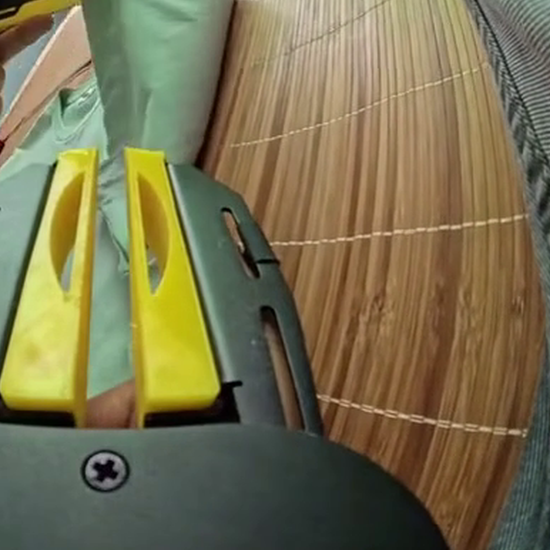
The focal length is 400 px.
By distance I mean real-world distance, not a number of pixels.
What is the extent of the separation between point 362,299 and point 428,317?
0.079ft

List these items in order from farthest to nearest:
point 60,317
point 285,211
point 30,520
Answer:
point 285,211, point 60,317, point 30,520

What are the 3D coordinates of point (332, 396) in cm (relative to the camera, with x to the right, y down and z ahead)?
(2.0, 3.9, 13.3)

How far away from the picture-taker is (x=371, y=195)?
150 millimetres

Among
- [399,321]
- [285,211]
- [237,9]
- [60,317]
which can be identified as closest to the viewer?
[60,317]

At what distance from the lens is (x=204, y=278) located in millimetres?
82

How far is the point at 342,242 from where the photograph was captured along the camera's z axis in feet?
0.496

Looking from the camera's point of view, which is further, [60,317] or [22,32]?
[22,32]

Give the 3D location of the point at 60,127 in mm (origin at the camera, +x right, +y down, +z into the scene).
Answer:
(-292, -201, 465)

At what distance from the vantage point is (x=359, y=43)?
17.7 centimetres

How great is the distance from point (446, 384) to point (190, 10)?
253 mm

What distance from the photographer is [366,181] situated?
0.502 feet

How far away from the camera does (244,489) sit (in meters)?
0.054

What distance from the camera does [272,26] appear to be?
0.230 meters

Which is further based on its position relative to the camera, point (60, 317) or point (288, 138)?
point (288, 138)

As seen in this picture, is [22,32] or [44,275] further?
[22,32]

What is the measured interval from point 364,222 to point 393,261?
20mm

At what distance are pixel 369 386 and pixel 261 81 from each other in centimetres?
17.5

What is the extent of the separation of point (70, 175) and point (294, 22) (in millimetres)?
193

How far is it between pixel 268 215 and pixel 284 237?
0.016m

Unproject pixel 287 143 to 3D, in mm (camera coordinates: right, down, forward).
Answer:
(8, -62, 188)

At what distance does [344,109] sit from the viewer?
172 mm

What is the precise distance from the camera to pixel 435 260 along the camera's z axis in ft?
0.416
